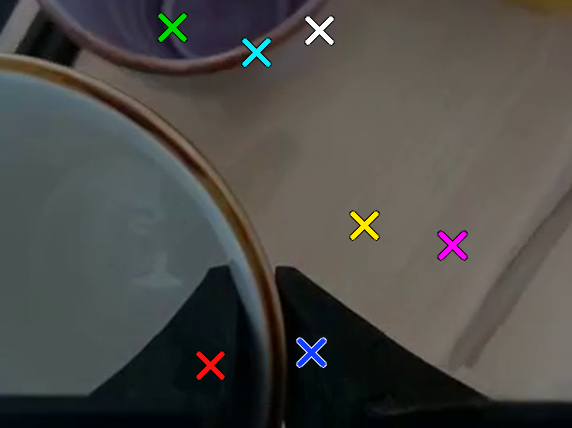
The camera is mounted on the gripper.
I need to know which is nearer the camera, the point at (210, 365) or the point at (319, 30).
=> The point at (210, 365)
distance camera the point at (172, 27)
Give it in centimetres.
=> Approximately 21.2 centimeters
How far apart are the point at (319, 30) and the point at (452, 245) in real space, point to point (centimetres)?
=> Approximately 10.1 centimeters
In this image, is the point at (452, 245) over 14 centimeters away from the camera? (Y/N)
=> Y
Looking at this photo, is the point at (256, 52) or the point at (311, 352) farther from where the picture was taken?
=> The point at (256, 52)
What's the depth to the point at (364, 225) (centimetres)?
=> Approximately 22.4 centimeters
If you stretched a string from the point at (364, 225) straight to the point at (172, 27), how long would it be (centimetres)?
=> Approximately 11.1 centimeters
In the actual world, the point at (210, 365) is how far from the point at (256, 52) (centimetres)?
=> Approximately 8.0 centimeters
